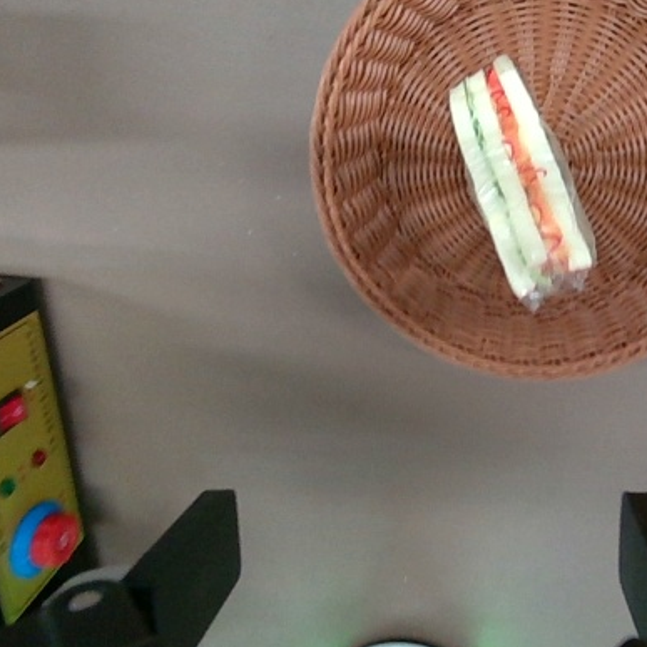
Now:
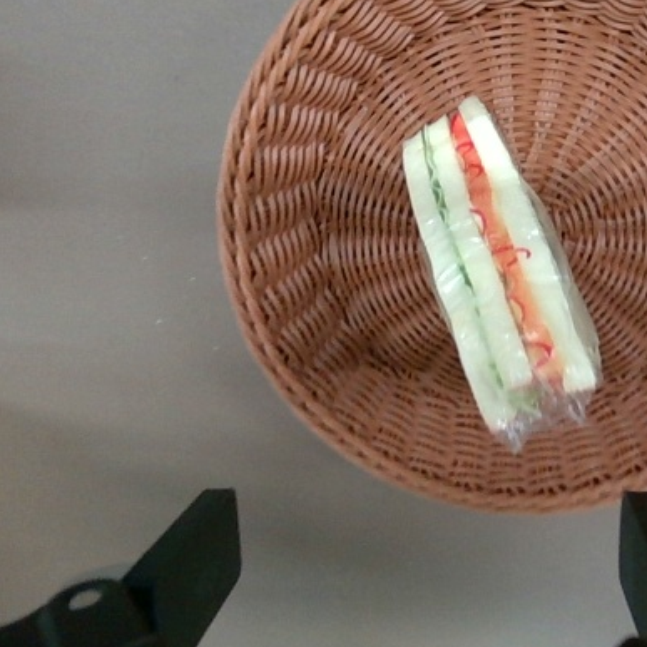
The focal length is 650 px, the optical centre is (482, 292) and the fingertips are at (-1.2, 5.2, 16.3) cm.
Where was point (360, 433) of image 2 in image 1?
[412, 315]
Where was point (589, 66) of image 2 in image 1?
[592, 31]
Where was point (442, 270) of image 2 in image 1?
[481, 185]
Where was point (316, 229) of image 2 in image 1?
[379, 158]
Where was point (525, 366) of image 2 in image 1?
[542, 250]
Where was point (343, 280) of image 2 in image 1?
[398, 198]
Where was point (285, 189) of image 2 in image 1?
[358, 125]
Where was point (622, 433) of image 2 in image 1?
[613, 320]
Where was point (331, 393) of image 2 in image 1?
[390, 285]
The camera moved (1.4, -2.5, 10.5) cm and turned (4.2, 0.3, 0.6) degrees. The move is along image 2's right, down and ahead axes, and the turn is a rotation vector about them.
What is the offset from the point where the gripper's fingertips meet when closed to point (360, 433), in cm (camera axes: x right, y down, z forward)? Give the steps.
Match in image 1: (412, 315)
Lens distortion: small
Corrected for the turn = (412, 315) rotated by (-4.2, -0.3, -0.6) degrees = (409, 364)
Shift in y = 364 - 433 = -69 px
Pixels from centre = 364 - 292 = 72 px
Depth = (focal length * move down - pixels from centre * move ahead) / shift = (650 * (-2.5) - 72 * 10.5) / (-69) = (-1625 - 756) / (-69) = -2381 / (-69) = 34.5 cm
Right of the camera = (x - centre x) * depth / focal length = (360 - 482) * 34.5 / 650 = -6.5 cm
Down from the camera = (y - centre y) * depth / focal length = (433 - 292) * 34.5 / 650 = 7.5 cm
From the fingertips = (right, down, depth) - fingertips = (-6.5, 7.5, 34.5) - (-1.2, 5.2, 16.3) = (-5.3, 2.3, 18.2) cm
If I closed now, would that point be between the fingertips? no
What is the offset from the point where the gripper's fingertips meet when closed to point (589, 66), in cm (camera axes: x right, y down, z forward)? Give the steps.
Match in image 1: (592, 31)
Lens distortion: small
Corrected for the turn = (592, 31) rotated by (-4.2, -0.3, -0.6) degrees = (583, 84)
Shift in y = 84 - 66 = 18 px
Pixels from centre = 84 - 292 = -208 px
Depth = (focal length * move down - pixels from centre * move ahead) / shift = (650 * (-2.5) - (-208) * 10.5) / 18 = (-1625 - (-2184)) / 18 = 559 / 18 = 31.1 cm
Right of the camera = (x - centre x) * depth / focal length = (589 - 482) * 31.1 / 650 = 5.1 cm
Down from the camera = (y - centre y) * depth / focal length = (66 - 292) * 31.1 / 650 = -10.8 cm
From the fingertips = (right, down, depth) - fingertips = (5.1, -10.8, 31.1) - (-1.2, 5.2, 16.3) = (6.3, -16.0, 14.8) cm
If I closed now, would that point be between the fingertips? no
